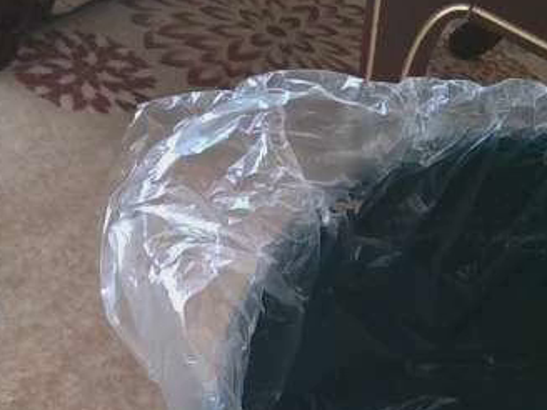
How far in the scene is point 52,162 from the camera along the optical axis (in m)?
0.85

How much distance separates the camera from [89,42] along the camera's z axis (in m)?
1.09

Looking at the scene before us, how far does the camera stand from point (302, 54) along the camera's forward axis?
4.240 ft

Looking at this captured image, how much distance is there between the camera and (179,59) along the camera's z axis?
1.14m

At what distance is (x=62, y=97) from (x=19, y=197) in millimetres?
230

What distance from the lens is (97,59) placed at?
1.06 meters

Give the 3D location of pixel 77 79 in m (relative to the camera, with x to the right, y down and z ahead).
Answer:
(-0.299, -0.192, 1.002)

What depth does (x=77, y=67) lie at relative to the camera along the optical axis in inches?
40.32

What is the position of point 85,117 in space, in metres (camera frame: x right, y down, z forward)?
(-0.269, -0.126, 0.939)

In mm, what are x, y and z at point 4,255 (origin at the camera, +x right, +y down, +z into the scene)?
(-300, 55, 704)

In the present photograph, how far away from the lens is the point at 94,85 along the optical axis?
1.00 meters

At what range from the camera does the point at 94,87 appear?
99.9cm

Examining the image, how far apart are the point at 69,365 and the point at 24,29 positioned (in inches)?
21.67

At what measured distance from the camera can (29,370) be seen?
611mm
